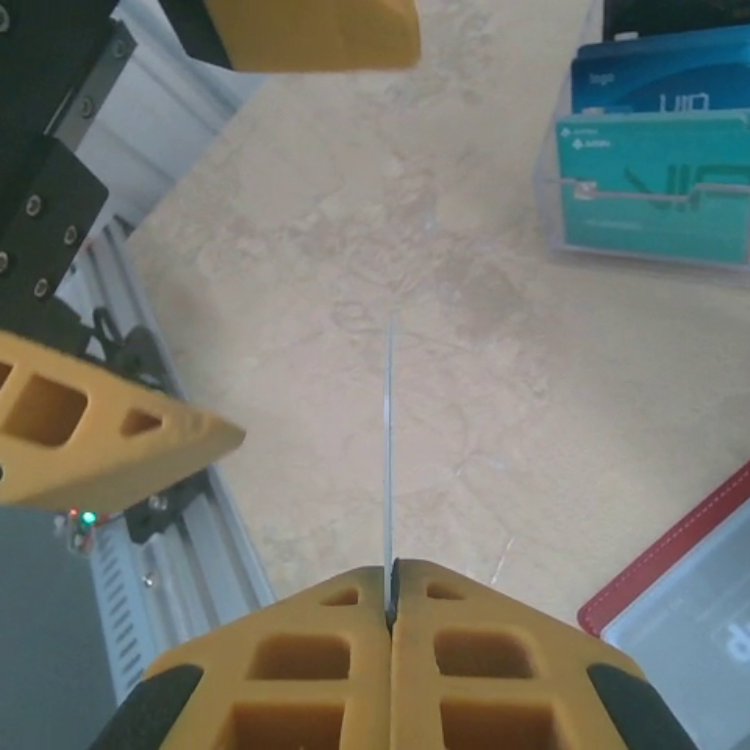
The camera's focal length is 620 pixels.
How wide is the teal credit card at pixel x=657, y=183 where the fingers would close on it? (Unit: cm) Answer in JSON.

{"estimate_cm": 8}

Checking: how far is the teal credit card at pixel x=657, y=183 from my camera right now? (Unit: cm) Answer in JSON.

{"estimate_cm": 27}

